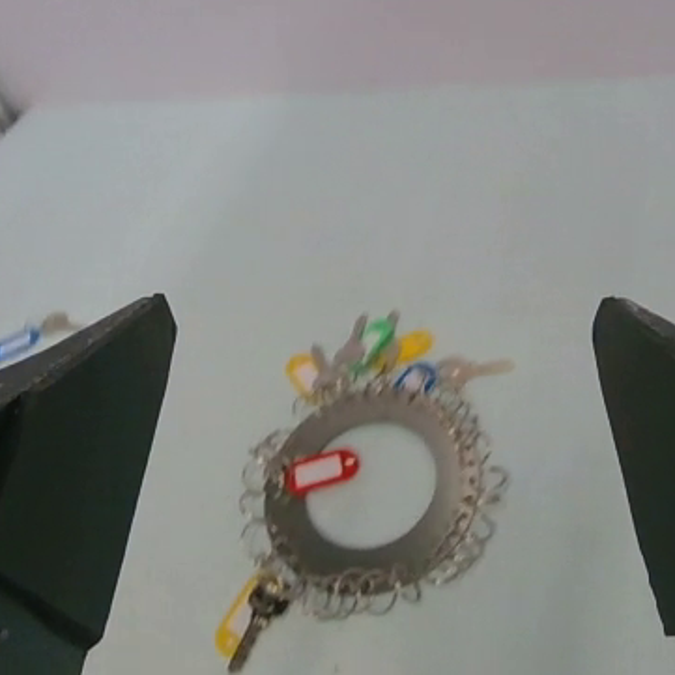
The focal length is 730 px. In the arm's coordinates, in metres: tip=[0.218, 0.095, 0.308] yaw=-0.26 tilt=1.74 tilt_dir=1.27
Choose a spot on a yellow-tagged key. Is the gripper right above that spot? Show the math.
Yellow-tagged key: at (234, 625)
Spot straight below the gripper: below the image
Gap right in the image ≈ -0.168 m
Gap up in the image ≈ 0.064 m
Image right, in the arm's axes = (cos(yaw), sin(yaw)) = (cos(-0.26), sin(-0.26)) = (0.966, -0.257)
Image up, in the arm's axes = (-sin(yaw), cos(yaw)) = (0.257, 0.966)
Move = gap right × image right + gap up × image up = -0.168 × (0.966, -0.257) + 0.064 × (0.257, 0.966) = (-0.146, 0.105) m
Target = tip + move = (0.218, 0.095) + (-0.146, 0.105) = (0.072, 0.200) m
Distance to move = √((-0.146)² + 0.105²) = 0.180 m
Lined up (within 0.02 m)? 0.180 ≥ 0.02, so no
